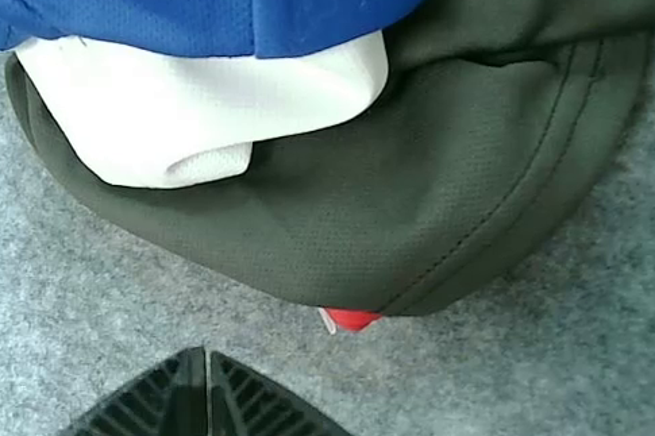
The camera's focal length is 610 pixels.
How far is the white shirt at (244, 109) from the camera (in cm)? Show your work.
True size ≈ 8.4 cm
Opposite edges: (51, 113), (366, 108)
Size in the image = √((366 - 51)² + (113 - 108)²) = 315 px
Distance from the camera = focal length · true size / size in the image = 610 · 8.4 / 315 = 16.3 cm
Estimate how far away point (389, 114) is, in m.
0.17
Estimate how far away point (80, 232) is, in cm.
23.1
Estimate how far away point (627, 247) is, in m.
0.17
